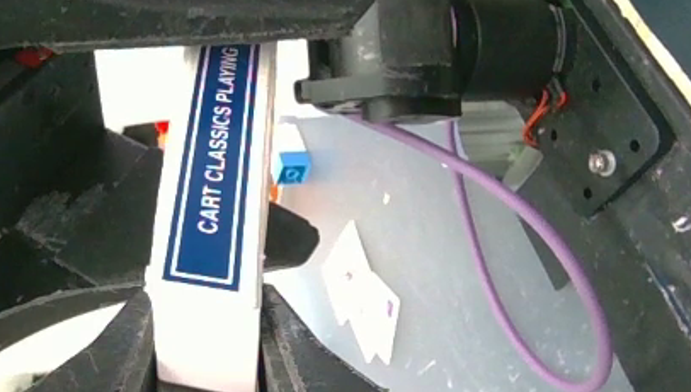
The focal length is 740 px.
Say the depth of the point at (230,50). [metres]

0.145 m

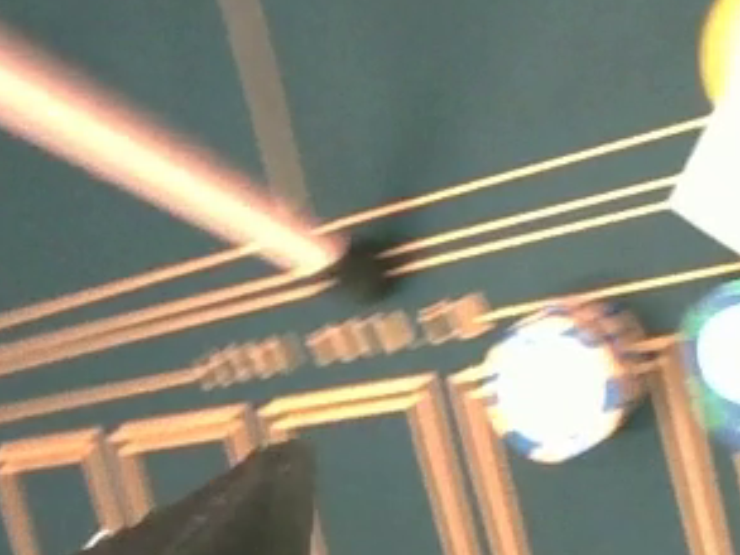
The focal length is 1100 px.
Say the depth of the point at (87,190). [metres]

0.460 m

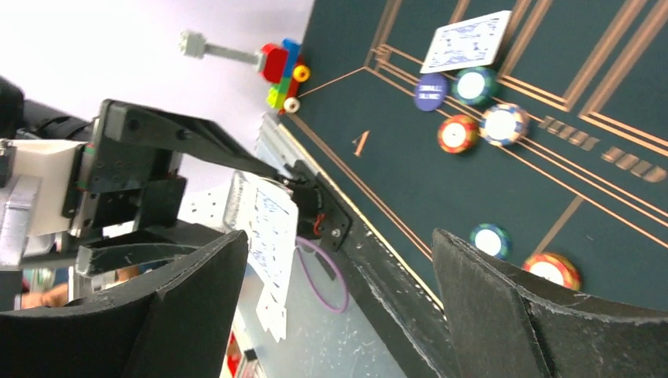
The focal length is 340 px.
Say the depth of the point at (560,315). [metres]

0.062 m

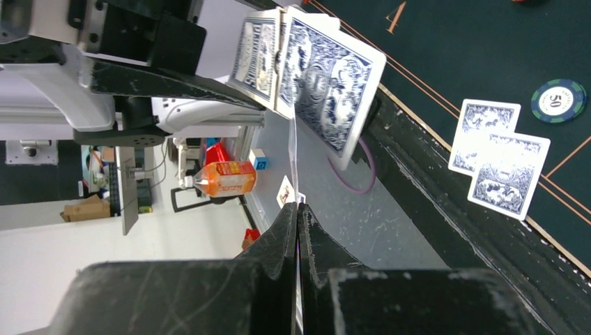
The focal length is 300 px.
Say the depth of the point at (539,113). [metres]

0.292 m

